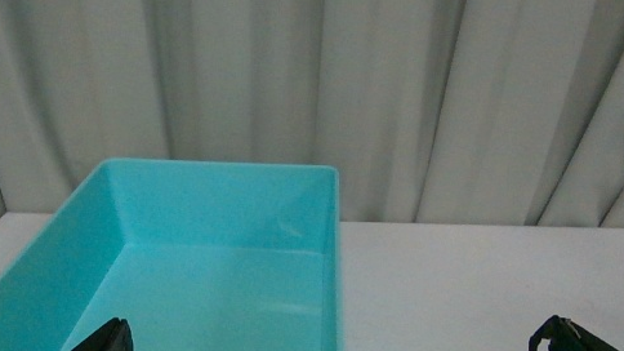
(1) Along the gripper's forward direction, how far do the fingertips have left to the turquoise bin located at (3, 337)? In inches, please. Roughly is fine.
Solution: 7 in
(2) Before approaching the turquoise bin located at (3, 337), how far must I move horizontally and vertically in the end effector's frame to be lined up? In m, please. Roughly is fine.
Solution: left: 0.20 m; down: 0.18 m
